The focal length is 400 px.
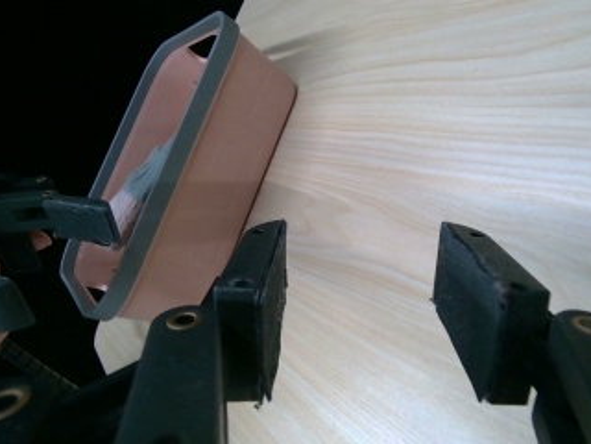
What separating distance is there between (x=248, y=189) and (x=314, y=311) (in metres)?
0.138

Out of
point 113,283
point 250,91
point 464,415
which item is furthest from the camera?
point 250,91

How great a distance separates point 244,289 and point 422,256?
16.4cm

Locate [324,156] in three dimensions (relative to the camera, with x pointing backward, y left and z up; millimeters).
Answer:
(-312, -23, 51)

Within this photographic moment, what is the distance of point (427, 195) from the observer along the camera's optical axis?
0.226m

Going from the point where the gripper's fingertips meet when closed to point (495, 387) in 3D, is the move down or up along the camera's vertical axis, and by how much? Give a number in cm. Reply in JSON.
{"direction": "down", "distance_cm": 2.5}

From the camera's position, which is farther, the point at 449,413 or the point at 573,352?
the point at 449,413

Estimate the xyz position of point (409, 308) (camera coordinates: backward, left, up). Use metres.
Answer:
(-0.210, -0.061, -0.046)

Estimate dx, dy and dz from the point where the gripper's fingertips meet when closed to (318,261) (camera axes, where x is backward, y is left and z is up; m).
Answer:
(-0.164, 0.000, -0.021)

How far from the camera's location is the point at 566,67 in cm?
18.8

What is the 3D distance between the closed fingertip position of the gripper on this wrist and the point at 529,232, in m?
0.111

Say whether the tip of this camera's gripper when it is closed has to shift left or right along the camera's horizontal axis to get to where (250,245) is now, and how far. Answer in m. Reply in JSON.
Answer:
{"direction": "left", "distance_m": 0.026}

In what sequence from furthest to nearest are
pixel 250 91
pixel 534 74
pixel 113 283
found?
1. pixel 250 91
2. pixel 113 283
3. pixel 534 74

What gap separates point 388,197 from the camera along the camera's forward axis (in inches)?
9.77

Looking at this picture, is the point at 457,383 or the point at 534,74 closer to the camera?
the point at 457,383

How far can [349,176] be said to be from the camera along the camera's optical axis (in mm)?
282

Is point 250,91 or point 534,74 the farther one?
point 250,91

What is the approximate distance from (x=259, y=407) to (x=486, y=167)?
20.8cm

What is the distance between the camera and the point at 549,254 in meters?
0.166

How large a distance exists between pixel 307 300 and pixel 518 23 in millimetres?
210

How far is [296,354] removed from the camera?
0.858 ft

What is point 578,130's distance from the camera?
0.571 ft

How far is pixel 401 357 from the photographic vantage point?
0.204 meters

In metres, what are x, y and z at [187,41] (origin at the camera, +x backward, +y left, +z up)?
(-0.405, 0.107, 0.179)

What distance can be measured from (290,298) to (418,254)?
104 mm

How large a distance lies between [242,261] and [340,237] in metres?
0.191

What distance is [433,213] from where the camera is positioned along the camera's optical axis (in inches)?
8.61
